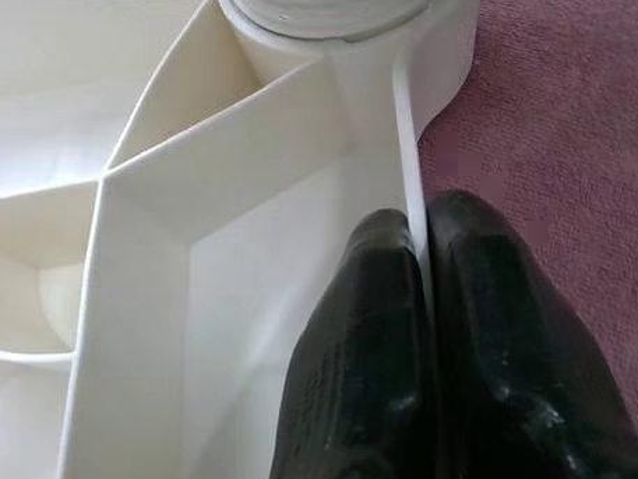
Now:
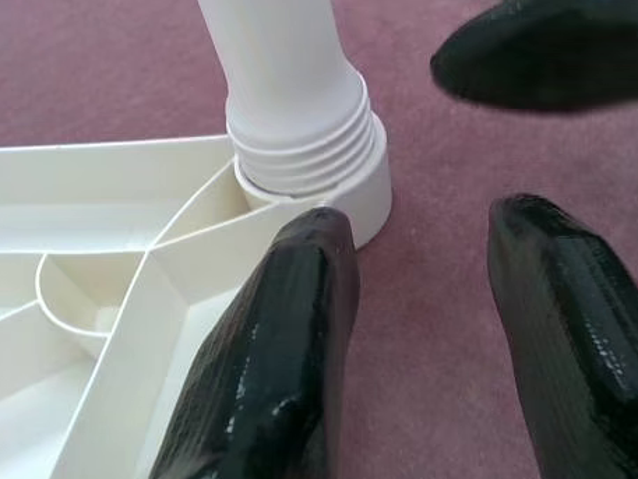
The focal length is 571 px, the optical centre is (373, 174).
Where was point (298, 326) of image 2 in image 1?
on the gripper
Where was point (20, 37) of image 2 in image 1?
out of view
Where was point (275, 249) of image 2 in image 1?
on the gripper
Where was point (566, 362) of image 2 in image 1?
on the gripper
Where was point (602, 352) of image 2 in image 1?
on the gripper
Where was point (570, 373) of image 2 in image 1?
on the gripper
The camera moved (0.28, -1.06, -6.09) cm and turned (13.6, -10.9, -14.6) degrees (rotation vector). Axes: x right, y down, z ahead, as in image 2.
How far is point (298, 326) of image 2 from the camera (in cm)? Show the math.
In image 1: it moves with the camera, so can't triangulate
Depth ≈ 6.4 cm
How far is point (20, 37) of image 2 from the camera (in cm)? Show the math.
In image 1: out of view, so can't triangulate
Depth ≈ 42.7 cm
